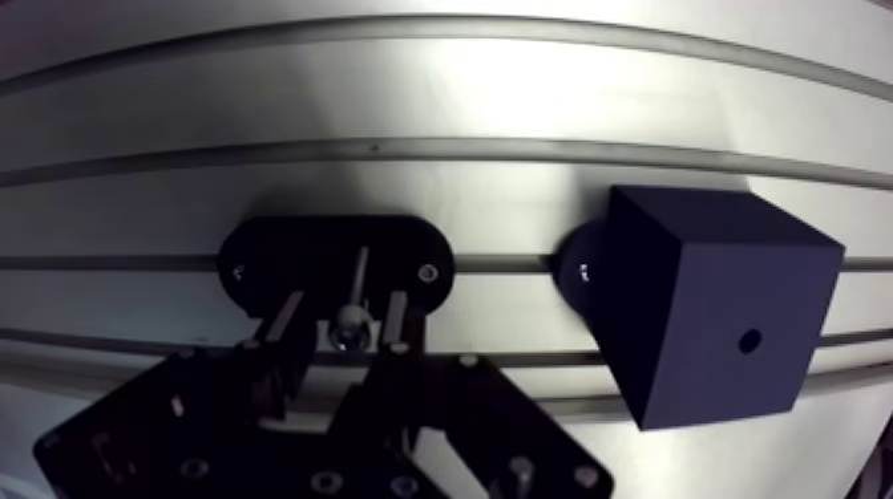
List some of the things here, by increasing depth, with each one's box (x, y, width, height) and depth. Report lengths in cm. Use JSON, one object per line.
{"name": "dark blue box", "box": [589, 187, 255, 242], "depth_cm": 15.1}
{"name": "metal peg", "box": [328, 247, 44, 105], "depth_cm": 17.0}
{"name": "black oval base plate", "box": [218, 215, 238, 102], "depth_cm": 20.8}

